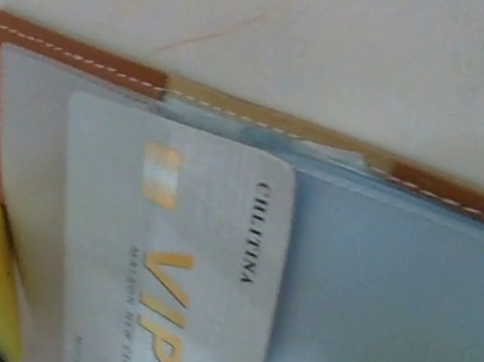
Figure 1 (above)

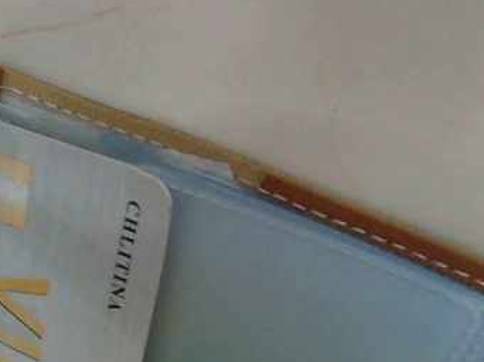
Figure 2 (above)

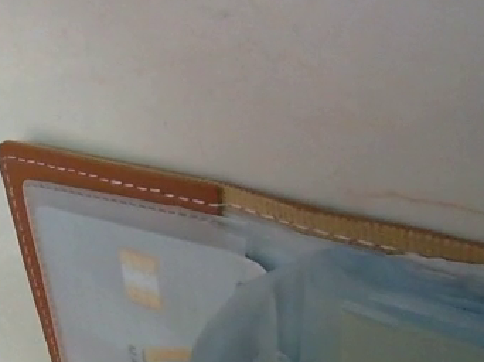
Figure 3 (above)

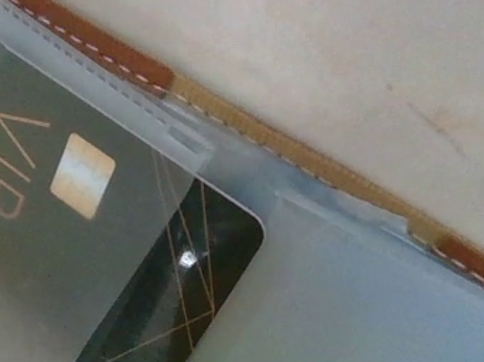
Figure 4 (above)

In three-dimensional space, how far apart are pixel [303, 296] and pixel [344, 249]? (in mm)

9 mm

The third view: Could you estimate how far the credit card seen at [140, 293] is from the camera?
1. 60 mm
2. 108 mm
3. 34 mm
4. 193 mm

2. 108 mm

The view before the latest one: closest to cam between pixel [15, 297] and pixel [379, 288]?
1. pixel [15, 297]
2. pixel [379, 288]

2. pixel [379, 288]

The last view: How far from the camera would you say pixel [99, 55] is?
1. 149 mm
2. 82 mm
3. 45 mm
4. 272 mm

2. 82 mm

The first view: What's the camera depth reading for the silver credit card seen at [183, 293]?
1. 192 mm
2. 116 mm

2. 116 mm

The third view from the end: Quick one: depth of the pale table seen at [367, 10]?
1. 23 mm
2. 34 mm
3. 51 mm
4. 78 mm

4. 78 mm

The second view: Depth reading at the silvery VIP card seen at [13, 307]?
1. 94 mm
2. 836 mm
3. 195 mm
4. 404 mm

1. 94 mm

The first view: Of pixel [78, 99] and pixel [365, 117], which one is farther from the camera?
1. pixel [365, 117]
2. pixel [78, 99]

2. pixel [78, 99]

